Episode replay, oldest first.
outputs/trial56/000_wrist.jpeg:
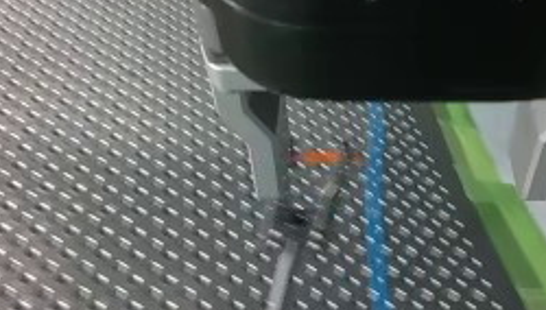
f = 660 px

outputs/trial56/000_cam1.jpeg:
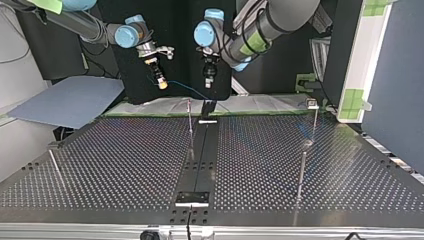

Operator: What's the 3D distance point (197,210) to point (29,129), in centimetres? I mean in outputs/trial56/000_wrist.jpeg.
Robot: 14 centimetres
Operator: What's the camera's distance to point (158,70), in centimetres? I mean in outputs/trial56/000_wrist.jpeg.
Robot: Approximately 61 centimetres.
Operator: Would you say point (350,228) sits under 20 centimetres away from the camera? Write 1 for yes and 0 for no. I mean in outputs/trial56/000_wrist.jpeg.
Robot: 0
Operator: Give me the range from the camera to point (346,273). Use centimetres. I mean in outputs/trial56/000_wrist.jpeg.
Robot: It's 45 centimetres away.
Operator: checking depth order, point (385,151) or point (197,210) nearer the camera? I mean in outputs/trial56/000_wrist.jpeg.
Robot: Pretty sure it's point (197,210).
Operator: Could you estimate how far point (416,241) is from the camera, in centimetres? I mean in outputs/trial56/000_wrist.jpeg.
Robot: Roughly 49 centimetres from the viewpoint.
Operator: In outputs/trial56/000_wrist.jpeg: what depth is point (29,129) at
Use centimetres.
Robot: 52 centimetres from the camera.
